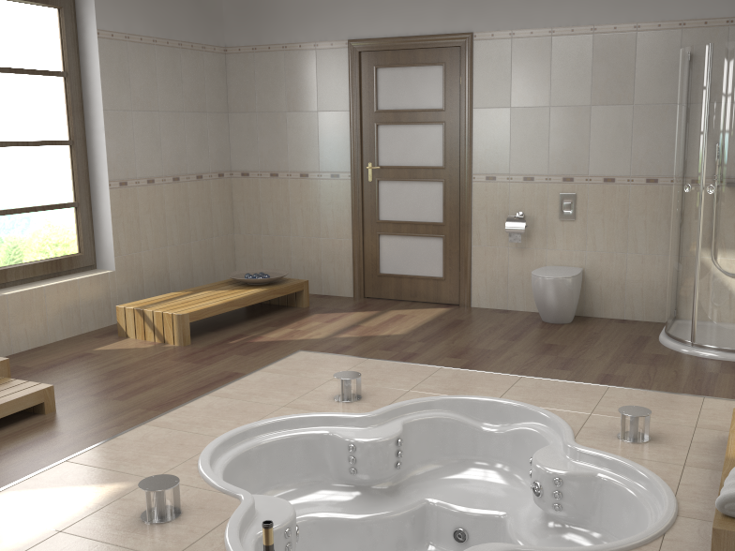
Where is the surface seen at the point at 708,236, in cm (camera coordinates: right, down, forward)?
(209, -24, 502)

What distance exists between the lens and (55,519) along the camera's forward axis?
3.13 meters

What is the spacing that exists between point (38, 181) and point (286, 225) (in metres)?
2.17

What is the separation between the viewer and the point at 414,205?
22.3 feet

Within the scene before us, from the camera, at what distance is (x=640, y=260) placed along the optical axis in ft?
19.8

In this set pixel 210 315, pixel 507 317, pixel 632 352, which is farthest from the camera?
pixel 507 317

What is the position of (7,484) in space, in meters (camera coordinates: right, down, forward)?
(-1.47, 0.86, 3.45)

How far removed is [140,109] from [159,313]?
5.67 ft

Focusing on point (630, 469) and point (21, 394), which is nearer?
point (630, 469)

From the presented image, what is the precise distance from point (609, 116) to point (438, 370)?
2403mm

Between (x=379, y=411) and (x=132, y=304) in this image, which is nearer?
(x=379, y=411)

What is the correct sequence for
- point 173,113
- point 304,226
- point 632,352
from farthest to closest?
1. point 304,226
2. point 173,113
3. point 632,352

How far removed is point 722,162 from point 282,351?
117 inches

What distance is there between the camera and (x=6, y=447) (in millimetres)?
3871

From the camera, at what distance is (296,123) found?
7.14m

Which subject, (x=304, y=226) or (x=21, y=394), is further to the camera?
(x=304, y=226)

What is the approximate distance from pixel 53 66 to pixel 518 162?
342 centimetres

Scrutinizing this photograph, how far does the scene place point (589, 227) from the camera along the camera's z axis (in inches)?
243

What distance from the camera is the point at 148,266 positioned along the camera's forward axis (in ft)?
21.7

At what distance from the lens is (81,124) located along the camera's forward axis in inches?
242

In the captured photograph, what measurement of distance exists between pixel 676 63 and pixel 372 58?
236 cm

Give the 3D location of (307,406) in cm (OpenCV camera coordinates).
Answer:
(-31, 68, 435)

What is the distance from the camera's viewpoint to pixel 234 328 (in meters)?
6.11
